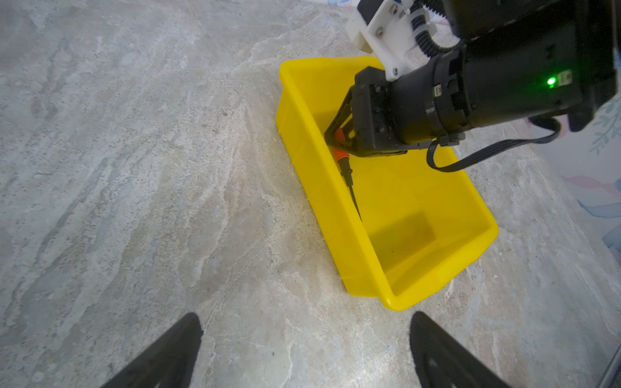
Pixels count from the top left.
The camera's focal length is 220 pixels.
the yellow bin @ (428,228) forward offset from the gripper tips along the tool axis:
180 mm
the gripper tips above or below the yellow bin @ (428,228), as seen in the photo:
below
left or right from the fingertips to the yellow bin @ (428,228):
right
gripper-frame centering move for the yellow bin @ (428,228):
right 166 mm, down 77 mm
